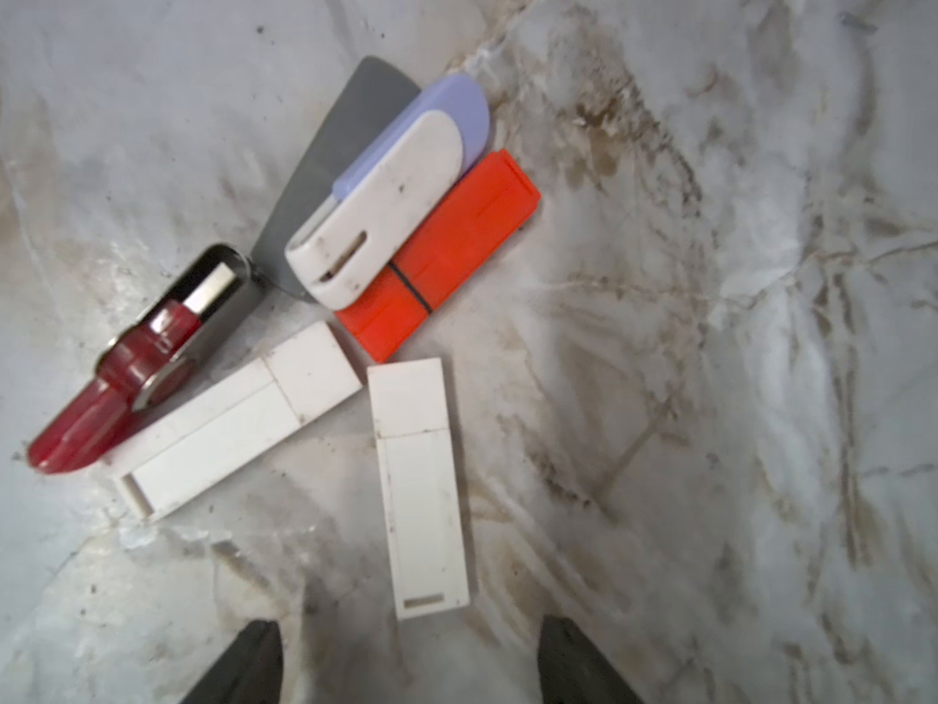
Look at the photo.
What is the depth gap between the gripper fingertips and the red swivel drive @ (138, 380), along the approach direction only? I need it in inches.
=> Roughly 0.7 inches ahead of the tips.
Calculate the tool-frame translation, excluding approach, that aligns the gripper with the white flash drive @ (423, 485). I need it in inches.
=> It's 0.1 inches right and 0.8 inches up.
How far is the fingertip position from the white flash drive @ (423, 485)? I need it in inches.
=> Close to 1.2 inches.
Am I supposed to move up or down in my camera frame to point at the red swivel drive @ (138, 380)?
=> Should be up.
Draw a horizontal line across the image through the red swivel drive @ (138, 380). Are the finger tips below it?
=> Yes.
